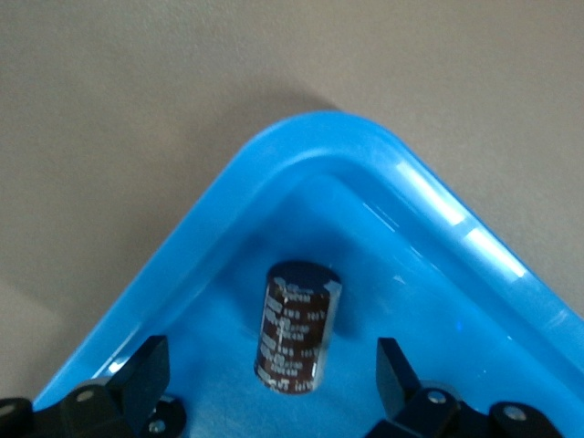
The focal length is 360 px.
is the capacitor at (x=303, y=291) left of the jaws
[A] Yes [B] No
[B] No

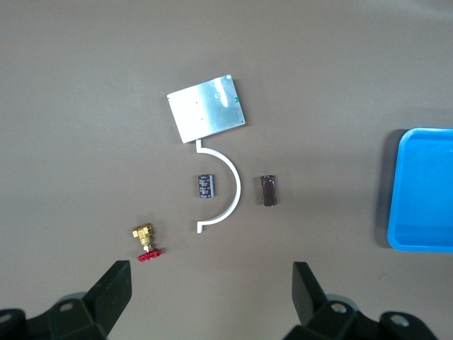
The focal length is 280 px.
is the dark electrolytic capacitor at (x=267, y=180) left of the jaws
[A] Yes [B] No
[B] No

